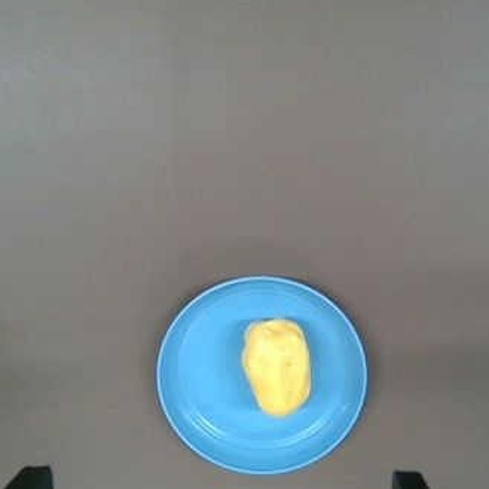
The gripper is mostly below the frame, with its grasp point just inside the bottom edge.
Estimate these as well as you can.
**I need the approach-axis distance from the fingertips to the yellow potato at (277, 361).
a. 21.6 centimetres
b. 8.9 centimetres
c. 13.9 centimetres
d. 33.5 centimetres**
d. 33.5 centimetres

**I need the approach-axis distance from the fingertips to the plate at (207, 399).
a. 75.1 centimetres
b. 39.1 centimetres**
b. 39.1 centimetres

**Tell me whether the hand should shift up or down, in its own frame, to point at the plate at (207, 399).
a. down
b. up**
a. down

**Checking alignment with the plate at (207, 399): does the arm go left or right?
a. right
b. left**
b. left

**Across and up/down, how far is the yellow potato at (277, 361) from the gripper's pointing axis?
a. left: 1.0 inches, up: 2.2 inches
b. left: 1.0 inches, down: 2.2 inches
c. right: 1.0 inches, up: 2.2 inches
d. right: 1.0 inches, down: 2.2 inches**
d. right: 1.0 inches, down: 2.2 inches

